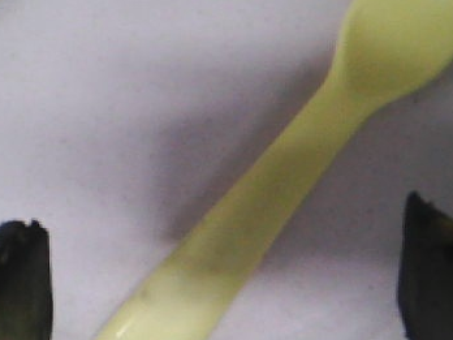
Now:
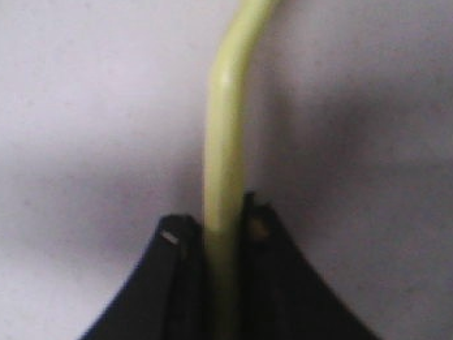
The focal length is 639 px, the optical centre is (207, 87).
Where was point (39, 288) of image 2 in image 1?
[71, 213]
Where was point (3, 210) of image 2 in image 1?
[44, 148]
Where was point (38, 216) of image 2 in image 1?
[72, 153]
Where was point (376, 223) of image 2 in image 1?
[345, 156]
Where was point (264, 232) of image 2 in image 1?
on the gripper
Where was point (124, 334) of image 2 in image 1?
on the gripper
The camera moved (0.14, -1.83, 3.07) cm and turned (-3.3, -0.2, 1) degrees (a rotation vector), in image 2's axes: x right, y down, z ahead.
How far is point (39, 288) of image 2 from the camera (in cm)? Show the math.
Same point in image 1: (71, 213)
Lens distortion: small
Without the rotation = (71, 213) rotated by (3.3, 0.2, -1) degrees = (77, 177)
Disparity in y = 177 - 288 = -111 px
Pixels from centre = 177 - 87 = 90 px
Depth = (focal length · move down - pixels from centre · move ahead) / disparity = (639 · (-1.83) - 90 · 3.07) / (-111) = (-1169.37 - 276.3) / (-111) = -1445.67 / (-111) = 13.0 cm
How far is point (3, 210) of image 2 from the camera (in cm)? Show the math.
Same point in image 1: (44, 148)
Lens distortion: small
Without the rotation = (44, 148) rotated by (3.3, 0.2, -1) degrees = (48, 114)
Disparity in y = 114 - 210 = -96 px
Pixels from centre = 114 - 87 = 27 px
Depth = (focal length · move down - pixels from centre · move ahead) / disparity = (639 · (-1.83) - 27 · 3.07) / (-96) = (-1169.37 - 82.89) / (-96) = -1252.26 / (-96) = 13.0 cm
